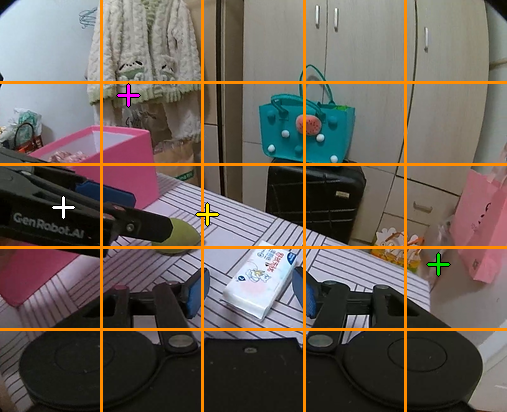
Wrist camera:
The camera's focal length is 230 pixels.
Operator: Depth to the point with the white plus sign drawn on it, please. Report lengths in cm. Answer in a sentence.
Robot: The point with the white plus sign drawn on it sits about 7.4 centimeters away.
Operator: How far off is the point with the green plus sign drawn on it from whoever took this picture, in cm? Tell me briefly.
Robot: Roughly 75.2 centimeters.
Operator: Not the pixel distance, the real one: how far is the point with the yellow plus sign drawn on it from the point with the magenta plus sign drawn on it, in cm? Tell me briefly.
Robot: Looks like 82.5 centimeters.
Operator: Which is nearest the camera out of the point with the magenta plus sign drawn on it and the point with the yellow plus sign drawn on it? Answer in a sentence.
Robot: The nearer one is the point with the yellow plus sign drawn on it.
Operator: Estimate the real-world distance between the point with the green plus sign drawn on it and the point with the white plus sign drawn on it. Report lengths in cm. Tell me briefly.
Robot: Close to 112.5 centimeters.
